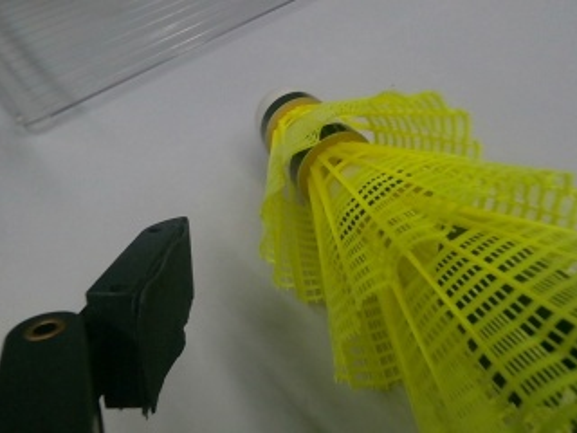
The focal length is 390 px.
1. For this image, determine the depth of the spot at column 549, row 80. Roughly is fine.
around 18 cm
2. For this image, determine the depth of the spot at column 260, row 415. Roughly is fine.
around 10 cm
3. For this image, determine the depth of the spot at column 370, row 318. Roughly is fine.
around 8 cm
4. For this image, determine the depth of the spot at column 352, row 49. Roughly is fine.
around 20 cm
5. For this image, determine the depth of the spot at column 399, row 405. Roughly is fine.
around 10 cm
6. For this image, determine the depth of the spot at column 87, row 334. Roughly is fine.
around 6 cm
